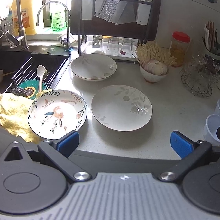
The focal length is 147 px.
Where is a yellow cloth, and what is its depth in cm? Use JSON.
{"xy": [11, 112], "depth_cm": 37.0}
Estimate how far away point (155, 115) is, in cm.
47.9
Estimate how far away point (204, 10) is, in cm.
58.1
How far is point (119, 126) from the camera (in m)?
0.418
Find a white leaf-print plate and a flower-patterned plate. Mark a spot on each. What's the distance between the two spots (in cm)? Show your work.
White leaf-print plate: at (121, 107), depth ≈ 47.4 cm
Flower-patterned plate: at (57, 113), depth ≈ 42.0 cm
Difference in the image plane ≈ 20.0 cm
Depth difference = 47.4 − 42.0 = 5.4 cm
Total distance = √(difference in the image plane² + depth difference²) = √(20.0² + 5.4²) = 20.7 cm
